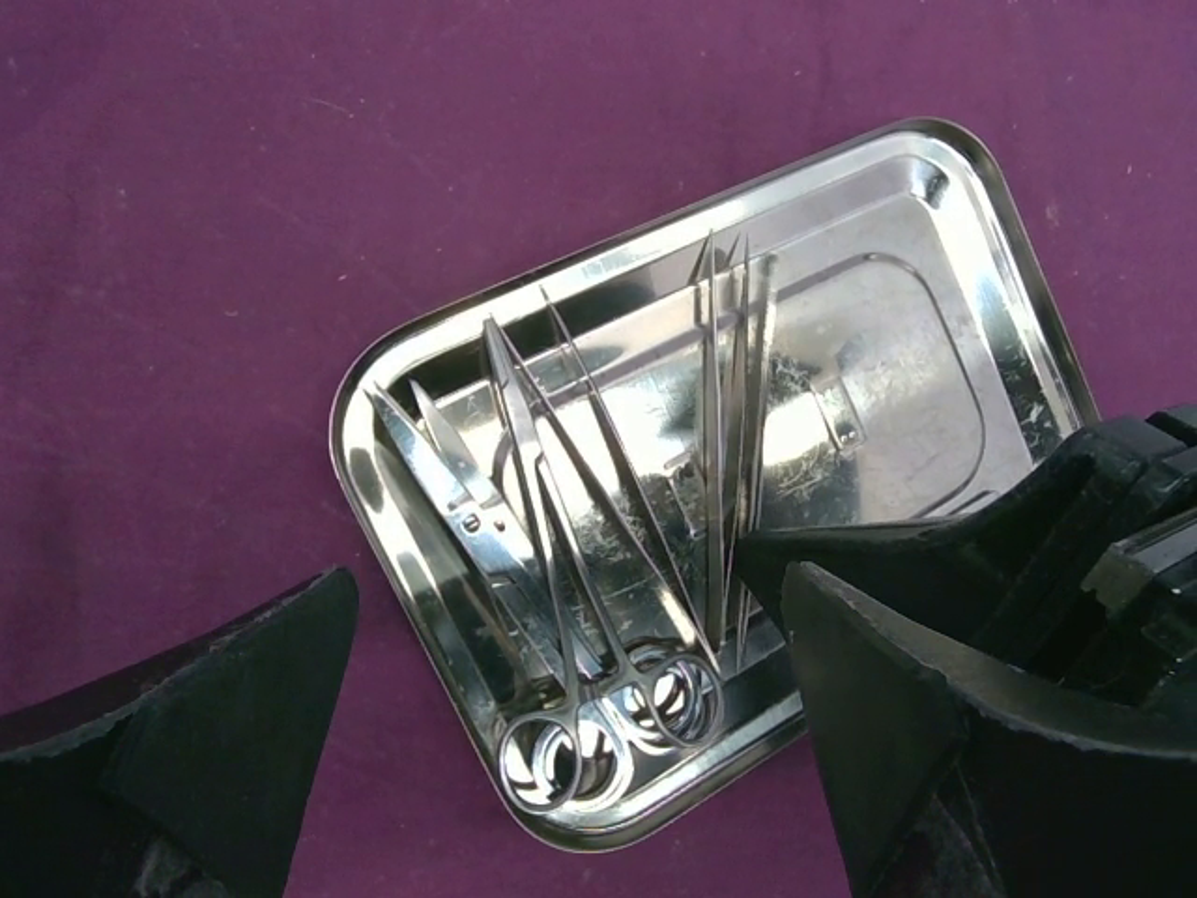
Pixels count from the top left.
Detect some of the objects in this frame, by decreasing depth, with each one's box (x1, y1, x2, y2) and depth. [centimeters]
metal tray: [331, 120, 1096, 851], 25.8 cm
metal scissors: [484, 320, 724, 814], 21.7 cm

